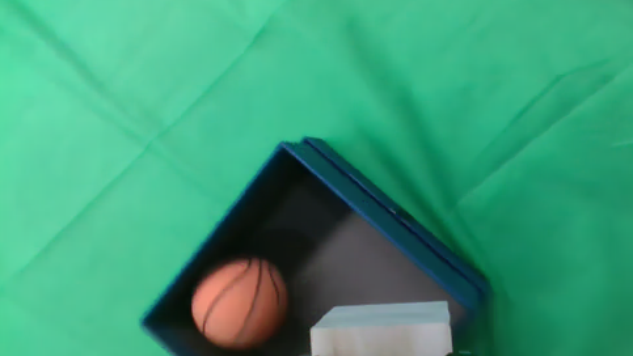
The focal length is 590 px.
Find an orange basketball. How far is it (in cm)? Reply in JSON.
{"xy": [240, 295], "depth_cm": 36.6}
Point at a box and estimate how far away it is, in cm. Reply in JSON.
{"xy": [309, 219], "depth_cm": 41.2}
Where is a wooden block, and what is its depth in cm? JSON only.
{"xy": [383, 342], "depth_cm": 17.0}
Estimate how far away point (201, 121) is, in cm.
42.5
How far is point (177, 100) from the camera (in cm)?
42.6
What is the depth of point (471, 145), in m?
0.39
